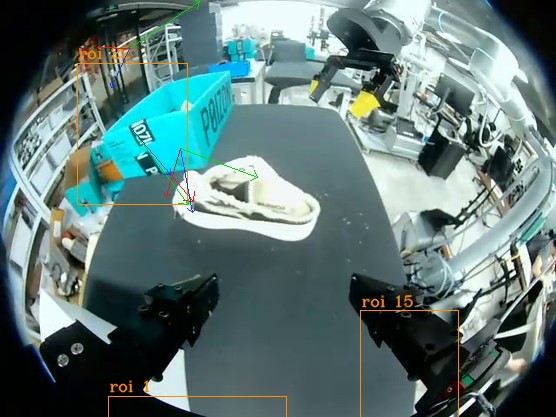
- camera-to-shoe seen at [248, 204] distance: 24.4 cm
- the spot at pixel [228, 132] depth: 49.6 cm
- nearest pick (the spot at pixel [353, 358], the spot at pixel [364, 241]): the spot at pixel [353, 358]
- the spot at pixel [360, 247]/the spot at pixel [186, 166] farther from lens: the spot at pixel [186, 166]
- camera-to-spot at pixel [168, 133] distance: 30.0 cm
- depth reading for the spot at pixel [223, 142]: 46.5 cm
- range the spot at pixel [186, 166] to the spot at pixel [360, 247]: 41.7 cm
